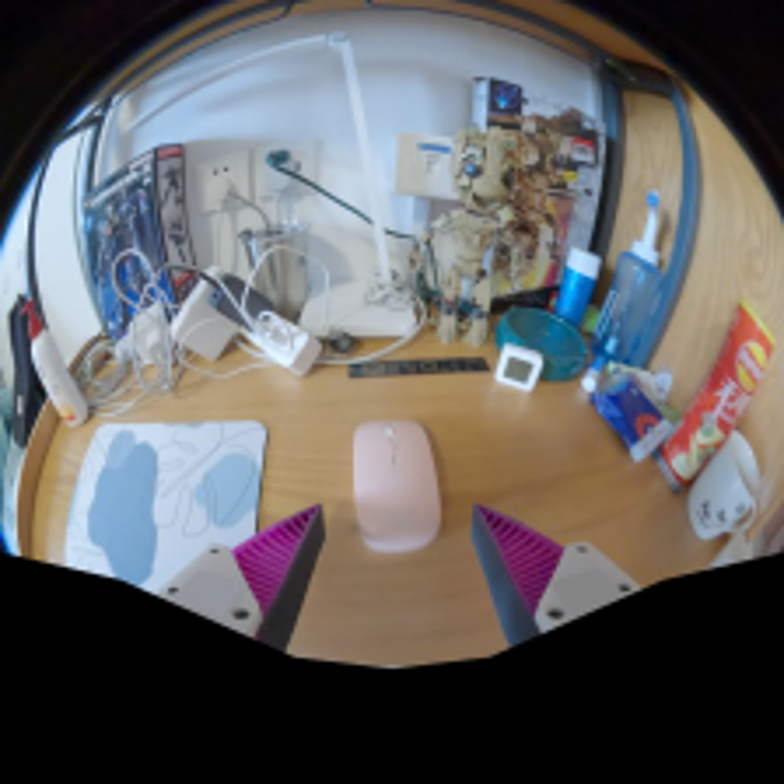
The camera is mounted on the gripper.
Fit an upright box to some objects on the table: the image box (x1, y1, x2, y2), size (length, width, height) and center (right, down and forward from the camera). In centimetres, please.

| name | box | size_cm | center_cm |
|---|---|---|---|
| pink computer mouse | [354, 420, 441, 553] | [11.0, 6.1, 1.5] | [0.2, 6.8, 22.7] |

